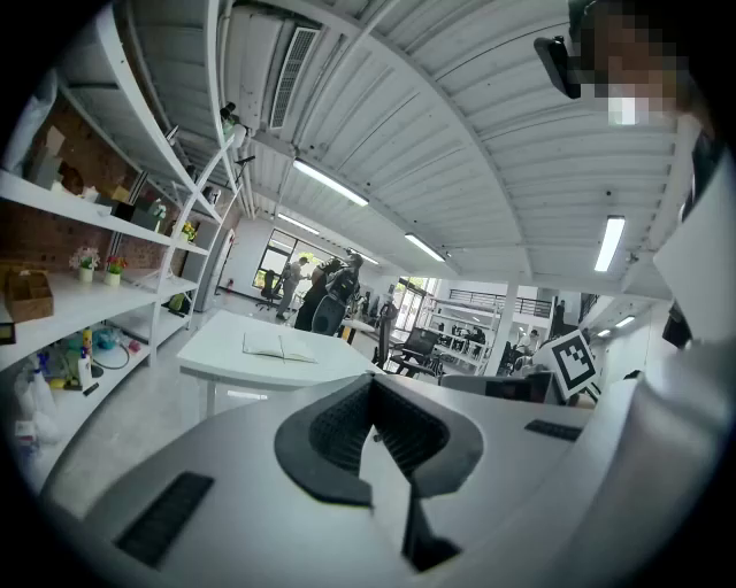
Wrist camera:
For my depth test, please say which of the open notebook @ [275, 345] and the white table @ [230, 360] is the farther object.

open notebook

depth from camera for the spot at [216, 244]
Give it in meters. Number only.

2.2

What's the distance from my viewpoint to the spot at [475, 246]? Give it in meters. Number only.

3.1

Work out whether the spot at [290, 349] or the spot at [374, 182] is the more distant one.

spot at [374, 182]

